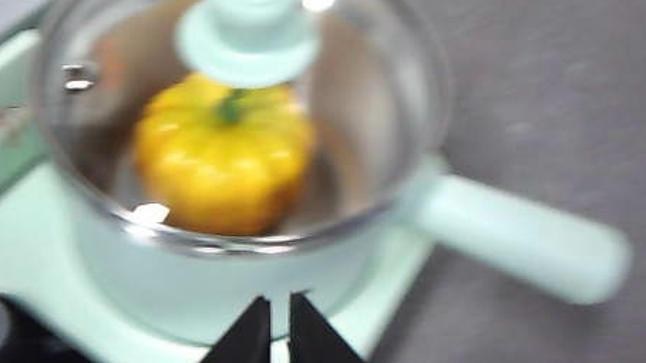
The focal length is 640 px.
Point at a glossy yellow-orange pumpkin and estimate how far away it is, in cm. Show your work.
Pixel: (224, 151)
Endpoints: (134, 143), (306, 168)
Apparent size = √((306 − 134)² + (168 − 143)²) = 174 px
Actual size ≈ 7.7 cm
Distance = focal length × actual size ÷ apparent size = 640 × 7.7 ÷ 174 = 28.3 cm
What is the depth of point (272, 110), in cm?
28.8
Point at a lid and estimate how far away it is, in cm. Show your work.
Pixel: (207, 69)
Endpoints: (35, 83), (445, 104)
Apparent size = √((445 − 35)² + (104 − 83)²) = 411 px
Actual size ≈ 15.2 cm
Distance = focal length × actual size ÷ apparent size = 640 × 15.2 ÷ 411 = 23.7 cm
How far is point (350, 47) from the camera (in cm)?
27.6
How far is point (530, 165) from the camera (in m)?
0.42
